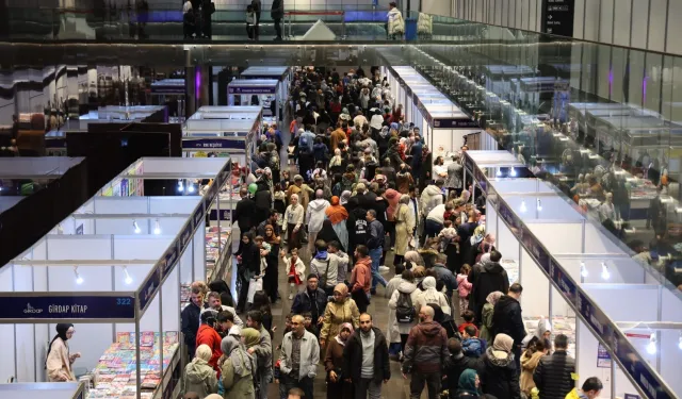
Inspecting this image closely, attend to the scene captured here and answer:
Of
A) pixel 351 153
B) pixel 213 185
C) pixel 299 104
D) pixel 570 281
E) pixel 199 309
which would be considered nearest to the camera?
pixel 570 281

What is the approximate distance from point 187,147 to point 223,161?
4.39 m

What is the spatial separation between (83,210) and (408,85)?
62.4ft

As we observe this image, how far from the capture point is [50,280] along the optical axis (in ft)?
39.7

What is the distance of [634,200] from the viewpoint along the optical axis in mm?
10258

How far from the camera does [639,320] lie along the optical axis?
33.3ft

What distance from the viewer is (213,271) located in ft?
53.1

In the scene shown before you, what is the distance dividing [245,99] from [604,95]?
24.5m

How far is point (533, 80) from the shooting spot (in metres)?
16.4

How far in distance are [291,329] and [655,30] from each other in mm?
8324

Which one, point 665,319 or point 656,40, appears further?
point 656,40

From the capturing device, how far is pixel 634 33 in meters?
18.4

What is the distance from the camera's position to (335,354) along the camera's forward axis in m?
11.7

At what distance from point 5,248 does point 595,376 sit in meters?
10.2

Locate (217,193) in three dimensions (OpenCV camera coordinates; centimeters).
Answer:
(-174, -9, 1692)

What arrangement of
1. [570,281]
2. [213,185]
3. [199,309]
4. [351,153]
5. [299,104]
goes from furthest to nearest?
[299,104], [351,153], [213,185], [199,309], [570,281]

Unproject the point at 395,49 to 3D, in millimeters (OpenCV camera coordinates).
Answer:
(1585, -4340, 34625)

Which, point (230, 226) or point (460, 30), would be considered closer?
point (230, 226)

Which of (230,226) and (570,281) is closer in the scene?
(570,281)

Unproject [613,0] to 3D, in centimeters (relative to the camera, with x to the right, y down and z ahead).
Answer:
(452, -331, 1991)

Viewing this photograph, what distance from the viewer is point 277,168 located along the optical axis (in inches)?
998

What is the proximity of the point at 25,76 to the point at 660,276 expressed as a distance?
1268cm

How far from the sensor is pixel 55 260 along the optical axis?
11.9 m
